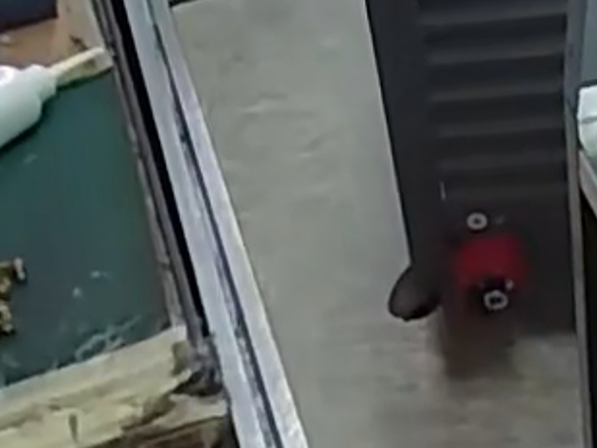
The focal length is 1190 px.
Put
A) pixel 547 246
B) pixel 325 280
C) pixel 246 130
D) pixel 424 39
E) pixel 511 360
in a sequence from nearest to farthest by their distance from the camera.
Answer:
pixel 424 39, pixel 547 246, pixel 511 360, pixel 325 280, pixel 246 130

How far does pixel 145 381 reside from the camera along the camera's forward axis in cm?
77.2

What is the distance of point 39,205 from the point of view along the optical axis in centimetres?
96.5

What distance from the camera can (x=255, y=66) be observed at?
1067 millimetres

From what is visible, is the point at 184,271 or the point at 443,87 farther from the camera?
the point at 184,271

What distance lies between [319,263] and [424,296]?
0.211 m

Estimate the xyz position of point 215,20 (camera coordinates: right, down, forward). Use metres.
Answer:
(-0.082, -0.203, 1.196)

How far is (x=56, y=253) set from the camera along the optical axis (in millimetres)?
898

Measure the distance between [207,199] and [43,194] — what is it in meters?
0.140

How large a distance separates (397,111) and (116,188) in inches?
14.67

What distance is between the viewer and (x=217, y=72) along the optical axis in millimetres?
1056

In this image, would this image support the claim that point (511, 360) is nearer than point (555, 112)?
No

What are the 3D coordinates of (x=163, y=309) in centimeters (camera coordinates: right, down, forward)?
(-9.0, 5.8, 83.1)

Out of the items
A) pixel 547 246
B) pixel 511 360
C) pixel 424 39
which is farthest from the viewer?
pixel 511 360

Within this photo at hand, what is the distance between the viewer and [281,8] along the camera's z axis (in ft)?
3.774

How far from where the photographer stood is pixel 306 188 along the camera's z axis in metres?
0.922

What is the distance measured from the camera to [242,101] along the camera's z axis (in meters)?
1.027

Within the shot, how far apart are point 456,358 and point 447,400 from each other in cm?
3.2

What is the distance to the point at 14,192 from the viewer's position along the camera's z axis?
0.986 meters

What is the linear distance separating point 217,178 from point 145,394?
0.230m

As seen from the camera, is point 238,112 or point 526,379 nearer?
point 526,379

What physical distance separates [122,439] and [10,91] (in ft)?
1.219

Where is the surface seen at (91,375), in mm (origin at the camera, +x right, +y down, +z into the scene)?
(-130, 96, 790)
